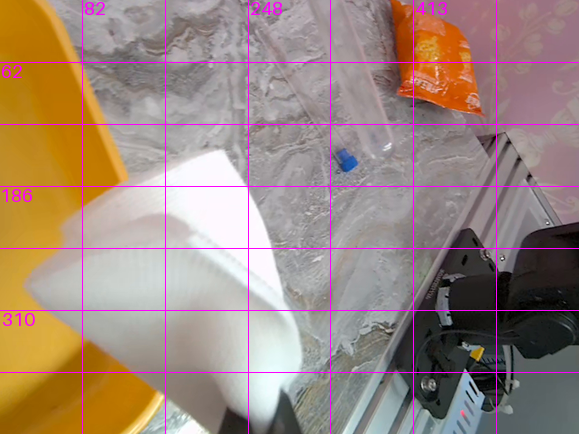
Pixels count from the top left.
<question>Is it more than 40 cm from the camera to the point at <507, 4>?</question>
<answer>Yes.</answer>
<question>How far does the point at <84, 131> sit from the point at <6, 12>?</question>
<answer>It's about 7.9 cm.</answer>
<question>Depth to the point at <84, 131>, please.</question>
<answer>About 22.1 cm from the camera.</answer>
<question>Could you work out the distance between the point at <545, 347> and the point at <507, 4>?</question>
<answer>I get 42.1 cm.</answer>
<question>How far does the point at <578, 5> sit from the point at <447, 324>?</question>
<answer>Estimated: 40.2 cm.</answer>
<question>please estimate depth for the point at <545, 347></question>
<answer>Roughly 34.3 cm.</answer>
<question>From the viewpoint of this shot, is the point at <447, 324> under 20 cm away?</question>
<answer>No.</answer>
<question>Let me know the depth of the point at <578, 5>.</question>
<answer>Its depth is about 50.5 cm.</answer>
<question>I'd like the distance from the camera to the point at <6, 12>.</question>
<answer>The camera is 21.4 cm from the point at <6, 12>.</answer>
